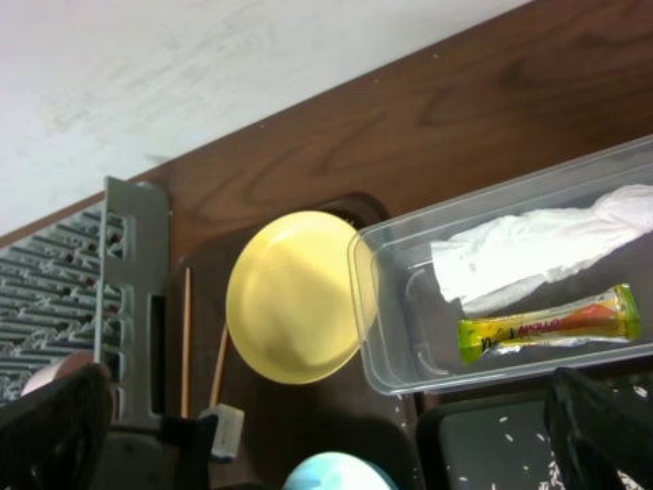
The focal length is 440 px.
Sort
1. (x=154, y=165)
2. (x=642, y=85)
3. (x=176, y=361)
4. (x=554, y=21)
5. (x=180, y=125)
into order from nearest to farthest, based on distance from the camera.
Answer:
(x=642, y=85) → (x=554, y=21) → (x=176, y=361) → (x=180, y=125) → (x=154, y=165)

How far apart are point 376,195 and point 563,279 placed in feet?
0.668

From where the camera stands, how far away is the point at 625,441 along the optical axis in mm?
71

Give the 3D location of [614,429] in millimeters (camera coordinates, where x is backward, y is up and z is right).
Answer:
(-74, -31, 48)

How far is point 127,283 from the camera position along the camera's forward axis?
537 mm

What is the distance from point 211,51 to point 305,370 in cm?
36.1

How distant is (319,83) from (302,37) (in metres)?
0.074

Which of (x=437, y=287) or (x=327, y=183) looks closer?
(x=437, y=287)

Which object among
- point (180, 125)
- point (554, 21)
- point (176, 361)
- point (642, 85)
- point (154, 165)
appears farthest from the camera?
point (154, 165)

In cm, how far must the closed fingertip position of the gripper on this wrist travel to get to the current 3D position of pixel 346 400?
36.3

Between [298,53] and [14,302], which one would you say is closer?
[298,53]

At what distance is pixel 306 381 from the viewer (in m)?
0.446

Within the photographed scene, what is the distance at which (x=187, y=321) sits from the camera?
553 mm

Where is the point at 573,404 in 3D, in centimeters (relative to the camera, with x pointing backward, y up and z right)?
(-8.5, -3.1, 4.8)

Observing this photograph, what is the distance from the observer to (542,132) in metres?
0.425

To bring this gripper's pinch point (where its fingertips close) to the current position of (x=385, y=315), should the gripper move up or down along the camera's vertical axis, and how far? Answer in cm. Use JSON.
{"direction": "down", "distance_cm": 2.5}

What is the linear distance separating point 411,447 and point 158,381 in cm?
31.2

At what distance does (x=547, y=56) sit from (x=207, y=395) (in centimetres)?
51.9

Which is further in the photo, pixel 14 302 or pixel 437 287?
pixel 14 302

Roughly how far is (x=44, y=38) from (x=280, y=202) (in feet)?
0.979

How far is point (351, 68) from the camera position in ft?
1.746

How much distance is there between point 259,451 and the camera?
0.465 meters

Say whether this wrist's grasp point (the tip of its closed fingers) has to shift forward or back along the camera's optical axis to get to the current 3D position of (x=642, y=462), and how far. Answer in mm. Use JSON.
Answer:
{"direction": "back", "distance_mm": 28}

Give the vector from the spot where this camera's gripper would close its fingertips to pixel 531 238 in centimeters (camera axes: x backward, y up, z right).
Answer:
(-27.2, 4.0, 17.1)

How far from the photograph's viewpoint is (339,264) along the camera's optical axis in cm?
48.1

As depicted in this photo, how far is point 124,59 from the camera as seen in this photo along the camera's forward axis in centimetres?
47.7

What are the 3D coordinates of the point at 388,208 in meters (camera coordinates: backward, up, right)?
(-0.476, 0.039, 0.067)
